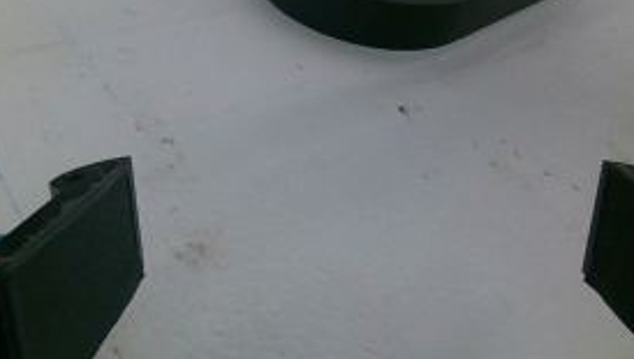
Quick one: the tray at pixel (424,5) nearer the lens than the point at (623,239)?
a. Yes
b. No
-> b. No
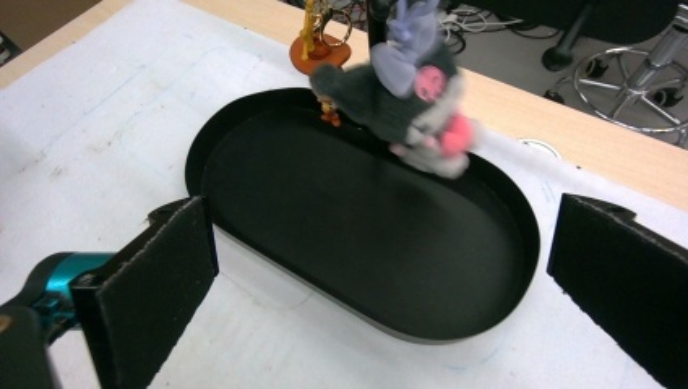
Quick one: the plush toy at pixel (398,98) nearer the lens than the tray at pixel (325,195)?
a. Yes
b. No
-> a. Yes
